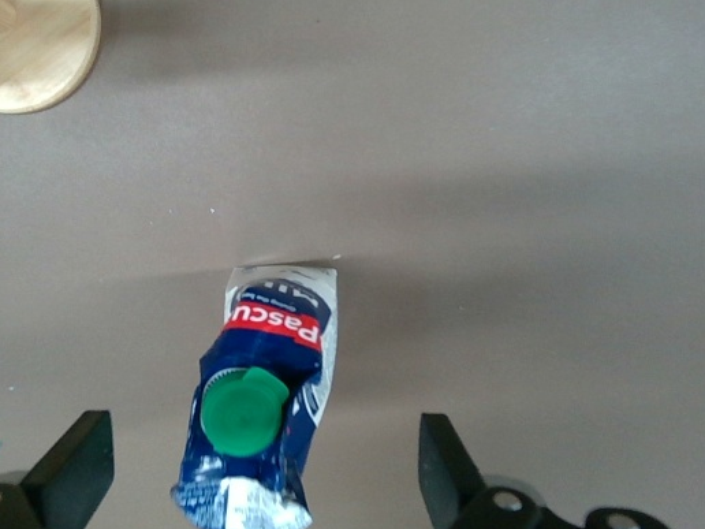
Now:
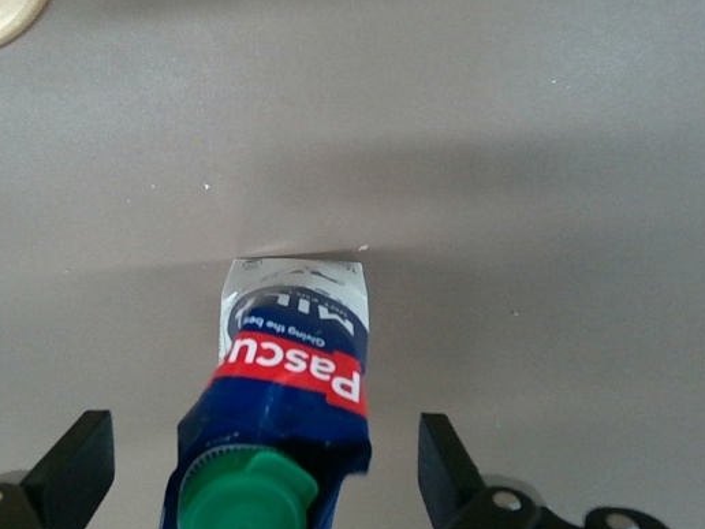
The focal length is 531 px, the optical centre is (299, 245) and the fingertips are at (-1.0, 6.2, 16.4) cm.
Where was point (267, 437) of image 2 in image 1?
[257, 363]
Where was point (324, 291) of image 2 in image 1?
[299, 282]
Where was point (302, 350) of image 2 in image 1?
[280, 313]
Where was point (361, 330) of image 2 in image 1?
[324, 306]
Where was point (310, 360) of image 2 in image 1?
[285, 318]
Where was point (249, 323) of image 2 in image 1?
[245, 297]
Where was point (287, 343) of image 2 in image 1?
[270, 309]
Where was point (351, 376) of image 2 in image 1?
[311, 328]
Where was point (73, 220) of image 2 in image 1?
[106, 239]
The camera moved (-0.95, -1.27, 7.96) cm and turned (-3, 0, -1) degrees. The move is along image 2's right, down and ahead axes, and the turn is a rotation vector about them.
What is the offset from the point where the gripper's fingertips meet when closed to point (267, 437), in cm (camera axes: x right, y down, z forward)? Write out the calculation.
Same point in image 1: (257, 363)
Lens distortion: small
Without the rotation = (257, 363) rotated by (3, 0, 1) degrees = (256, 333)
Parallax in y = 333 - 437 = -104 px
Pixels from centre = 333 - 245 = 88 px
Depth = (focal length * move down - pixels from centre * move ahead) / parallax = (531 * (-1.27) - 88 * 7.96) / (-104) = (-674.37 - 700.48) / (-104) = -1374.85 / (-104) = 13.2 cm
Right of the camera = (x - centre x) * depth / focal length = (267 - 299) * 13.2 / 531 = -0.8 cm
Down from the camera = (y - centre y) * depth / focal length = (437 - 245) * 13.2 / 531 = 4.8 cm
Offset = (right, down, depth) - fingertips = (-0.8, 4.8, 13.2) - (-1.0, 6.2, 16.4) = (0.2, -1.4, -3.2) cm
Between the fingers? maybe
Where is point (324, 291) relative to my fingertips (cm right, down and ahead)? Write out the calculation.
Same point in image 1: (299, 282)
Lens distortion: small
Without the rotation = (299, 282) rotated by (3, 0, 1) degrees = (299, 254)
Parallax in y = 254 - 291 = -37 px
Pixels from centre = 254 - 245 = 9 px
Depth = (focal length * move down - pixels from centre * move ahead) / parallax = (531 * (-1.27) - 9 * 7.96) / (-37) = (-674.37 - 71.64) / (-37) = -746.01 / (-37) = 20.2 cm
Right of the camera = (x - centre x) * depth / focal length = (324 - 299) * 20.2 / 531 = 1.0 cm
Down from the camera = (y - centre y) * depth / focal length = (291 - 245) * 20.2 / 531 = 1.7 cm
Offset = (right, down, depth) - fingertips = (1.0, 1.7, 20.2) - (-1.0, 6.2, 16.4) = (2.0, -4.5, 3.8) cm
Between the fingers? no
